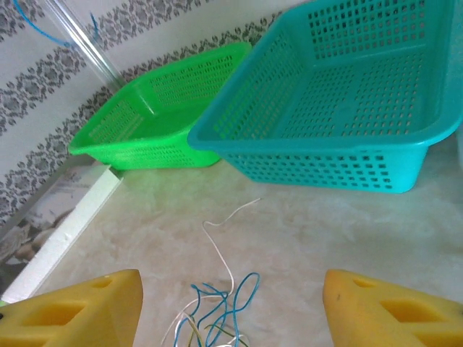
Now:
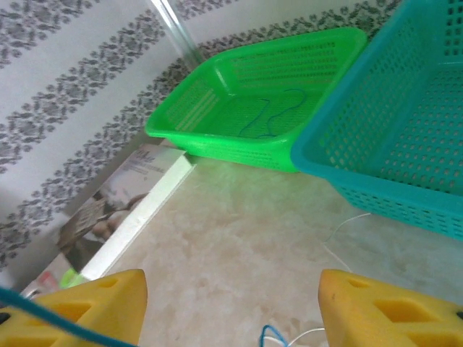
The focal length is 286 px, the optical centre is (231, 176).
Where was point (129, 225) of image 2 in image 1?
[55, 242]
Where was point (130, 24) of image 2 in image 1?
[48, 55]
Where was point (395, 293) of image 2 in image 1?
on the gripper
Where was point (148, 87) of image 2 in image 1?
[73, 115]
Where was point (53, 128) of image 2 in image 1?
out of view
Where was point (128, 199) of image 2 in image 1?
[54, 218]
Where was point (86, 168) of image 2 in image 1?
[9, 199]
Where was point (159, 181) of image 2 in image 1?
[85, 196]
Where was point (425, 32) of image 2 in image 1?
[297, 42]
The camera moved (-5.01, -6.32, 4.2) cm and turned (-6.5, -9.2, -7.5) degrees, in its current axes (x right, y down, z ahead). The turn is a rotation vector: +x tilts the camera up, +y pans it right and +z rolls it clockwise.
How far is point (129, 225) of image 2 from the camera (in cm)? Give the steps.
Match in image 1: (55, 242)
Lens distortion: small
With the camera's turn undone = (55, 242) rotated by (6.5, 9.2, 7.5) degrees = (111, 186)
Shift in y = 186 - 225 = -39 px
Pixels from centre = 186 - 176 = 10 px
Depth = (focal length · move down - pixels from centre · move ahead) / shift = (286 · (-6.32) - 10 · 4.2) / (-39) = (-1807.52 - 42) / (-39) = -1849.52 / (-39) = 47.4 cm
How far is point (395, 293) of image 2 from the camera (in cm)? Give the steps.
Match in image 1: it moves with the camera, so can't triangulate
Estimated depth ≈ 7.3 cm
